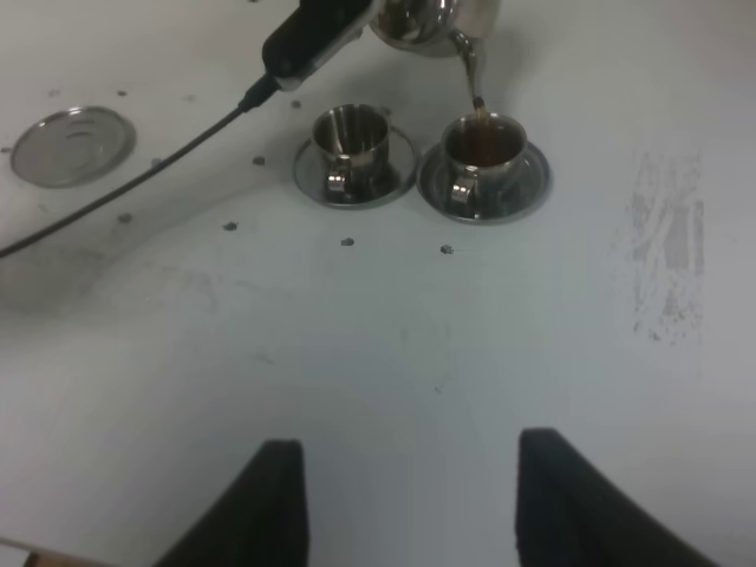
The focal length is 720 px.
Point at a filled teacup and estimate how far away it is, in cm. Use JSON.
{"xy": [483, 152], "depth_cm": 50.8}
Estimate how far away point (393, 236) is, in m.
0.497
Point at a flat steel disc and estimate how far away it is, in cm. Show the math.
Pixel: (71, 144)
Edges: (16, 173), (128, 121)
Size in pixels = √((128 − 16)² + (173 − 121)²) = 123 px
Actual size ≈ 9.6 cm
Distance from the camera = focal length × actual size ÷ size in pixels = 720 × 9.6 ÷ 123 = 56.2 cm
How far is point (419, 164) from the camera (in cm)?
53.4
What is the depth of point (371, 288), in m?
0.468
